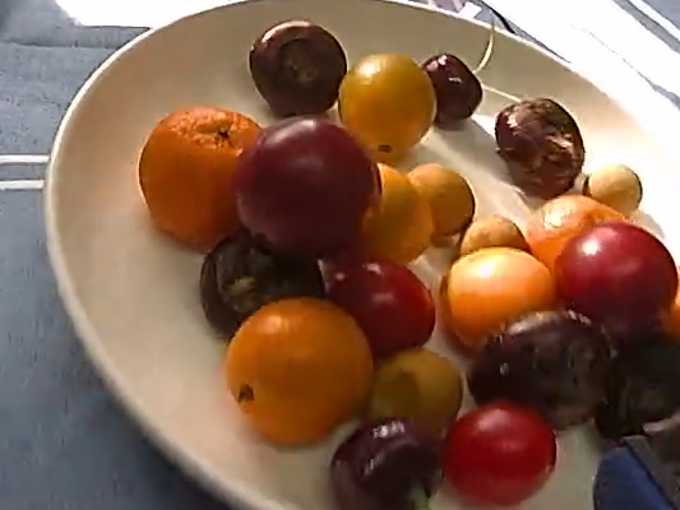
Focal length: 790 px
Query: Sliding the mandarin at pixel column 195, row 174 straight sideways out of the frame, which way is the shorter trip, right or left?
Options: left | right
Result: left
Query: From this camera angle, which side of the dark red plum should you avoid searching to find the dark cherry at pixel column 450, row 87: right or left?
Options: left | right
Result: left
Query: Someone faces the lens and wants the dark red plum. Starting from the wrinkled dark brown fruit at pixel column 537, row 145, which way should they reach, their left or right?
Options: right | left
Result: right
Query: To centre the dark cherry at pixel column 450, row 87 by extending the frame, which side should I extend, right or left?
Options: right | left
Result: right
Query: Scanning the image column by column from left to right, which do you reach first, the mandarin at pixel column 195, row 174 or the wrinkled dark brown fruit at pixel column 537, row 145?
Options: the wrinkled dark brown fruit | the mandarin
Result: the mandarin
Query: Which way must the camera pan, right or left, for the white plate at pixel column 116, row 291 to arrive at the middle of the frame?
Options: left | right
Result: left
